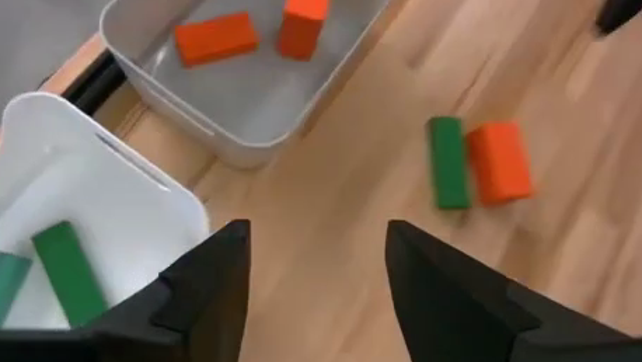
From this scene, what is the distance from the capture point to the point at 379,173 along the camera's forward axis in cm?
35.9

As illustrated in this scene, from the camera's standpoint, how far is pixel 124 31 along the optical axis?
0.292 m

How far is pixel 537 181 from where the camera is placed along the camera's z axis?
0.390 metres

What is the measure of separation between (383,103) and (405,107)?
1.9cm

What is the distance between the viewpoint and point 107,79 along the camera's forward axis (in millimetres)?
318

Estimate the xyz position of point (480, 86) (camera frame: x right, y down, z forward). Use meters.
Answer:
(0.137, -0.082, 0.402)

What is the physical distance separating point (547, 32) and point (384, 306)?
0.299 meters

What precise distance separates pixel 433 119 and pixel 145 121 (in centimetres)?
22.6

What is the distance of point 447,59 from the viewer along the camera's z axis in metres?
0.402

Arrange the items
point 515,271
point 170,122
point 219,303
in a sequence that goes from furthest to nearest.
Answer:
point 515,271
point 170,122
point 219,303

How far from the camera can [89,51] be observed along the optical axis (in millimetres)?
329

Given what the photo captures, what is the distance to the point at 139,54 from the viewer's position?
32.6 cm

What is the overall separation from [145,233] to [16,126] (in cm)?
10.6

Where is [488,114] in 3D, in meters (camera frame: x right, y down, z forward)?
(0.142, -0.057, 0.396)

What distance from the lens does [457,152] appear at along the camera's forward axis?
0.368m

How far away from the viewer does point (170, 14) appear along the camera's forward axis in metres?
0.333

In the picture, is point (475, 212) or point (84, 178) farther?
point (475, 212)

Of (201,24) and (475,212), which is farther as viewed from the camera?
(475,212)

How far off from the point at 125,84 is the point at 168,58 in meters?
0.039

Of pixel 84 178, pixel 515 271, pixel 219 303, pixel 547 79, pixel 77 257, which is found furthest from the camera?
pixel 547 79

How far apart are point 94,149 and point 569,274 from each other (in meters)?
0.369

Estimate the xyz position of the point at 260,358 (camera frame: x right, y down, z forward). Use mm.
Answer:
(-41, 118, 305)

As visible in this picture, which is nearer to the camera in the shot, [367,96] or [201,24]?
[201,24]
